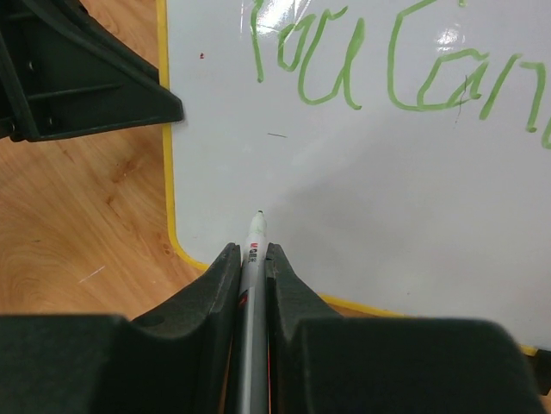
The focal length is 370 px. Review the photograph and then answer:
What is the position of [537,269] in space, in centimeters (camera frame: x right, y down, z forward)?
(13.9, 3.3, 19.7)

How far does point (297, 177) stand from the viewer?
212 millimetres

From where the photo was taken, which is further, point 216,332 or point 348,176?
point 348,176

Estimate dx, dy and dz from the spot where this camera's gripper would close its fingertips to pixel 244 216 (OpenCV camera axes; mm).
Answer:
(-12, -13, 85)

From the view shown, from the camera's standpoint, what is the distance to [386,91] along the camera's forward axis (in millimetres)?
179

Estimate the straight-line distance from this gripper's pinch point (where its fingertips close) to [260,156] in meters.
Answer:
0.08

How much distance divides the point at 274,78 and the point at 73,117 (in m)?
0.12

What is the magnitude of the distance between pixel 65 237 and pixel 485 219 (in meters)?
0.31

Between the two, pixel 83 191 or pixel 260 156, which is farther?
pixel 83 191

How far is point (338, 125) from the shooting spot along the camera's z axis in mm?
193

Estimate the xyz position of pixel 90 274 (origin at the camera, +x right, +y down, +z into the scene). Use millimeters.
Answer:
(-148, 54, 293)

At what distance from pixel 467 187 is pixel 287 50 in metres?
0.11

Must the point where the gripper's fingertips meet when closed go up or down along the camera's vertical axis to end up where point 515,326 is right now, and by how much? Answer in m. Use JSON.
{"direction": "down", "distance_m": 0.051}

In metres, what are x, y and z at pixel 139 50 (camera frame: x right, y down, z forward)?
(-0.147, -0.170, 0.397)

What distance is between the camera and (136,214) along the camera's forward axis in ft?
1.03

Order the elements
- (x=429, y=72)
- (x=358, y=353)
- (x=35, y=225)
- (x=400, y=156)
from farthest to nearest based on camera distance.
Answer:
(x=35, y=225), (x=400, y=156), (x=429, y=72), (x=358, y=353)

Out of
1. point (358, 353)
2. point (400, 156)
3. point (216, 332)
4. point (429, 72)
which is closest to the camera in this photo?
point (358, 353)

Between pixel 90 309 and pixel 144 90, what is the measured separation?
17.6 cm

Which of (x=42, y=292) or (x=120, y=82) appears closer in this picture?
(x=120, y=82)

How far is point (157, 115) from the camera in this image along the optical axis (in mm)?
211

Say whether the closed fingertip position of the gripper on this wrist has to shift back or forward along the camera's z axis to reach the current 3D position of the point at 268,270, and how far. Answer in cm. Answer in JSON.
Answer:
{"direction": "back", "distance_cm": 3.3}

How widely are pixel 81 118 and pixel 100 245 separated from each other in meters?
0.13

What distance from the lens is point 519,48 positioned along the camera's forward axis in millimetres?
157

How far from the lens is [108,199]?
321 mm

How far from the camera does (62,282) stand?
292 mm

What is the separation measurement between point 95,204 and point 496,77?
0.997 feet

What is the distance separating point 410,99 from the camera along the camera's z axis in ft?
0.58
